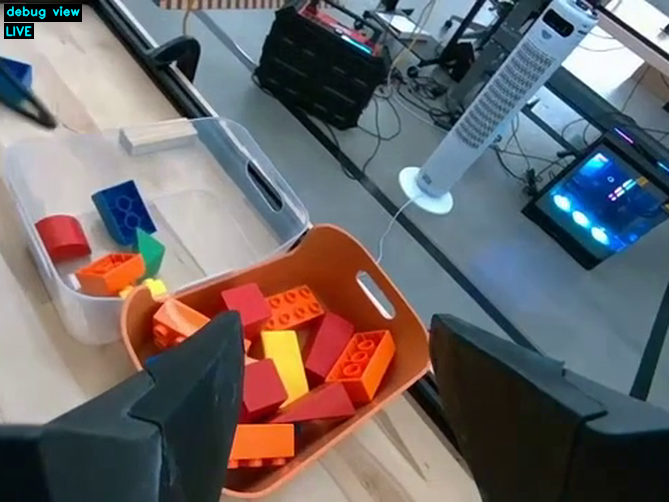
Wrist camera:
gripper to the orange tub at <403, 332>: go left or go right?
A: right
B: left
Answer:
A: right
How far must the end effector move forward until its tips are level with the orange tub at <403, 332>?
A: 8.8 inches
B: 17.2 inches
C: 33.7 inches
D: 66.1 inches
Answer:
A: 8.8 inches
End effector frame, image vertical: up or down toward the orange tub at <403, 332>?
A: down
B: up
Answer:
A: down
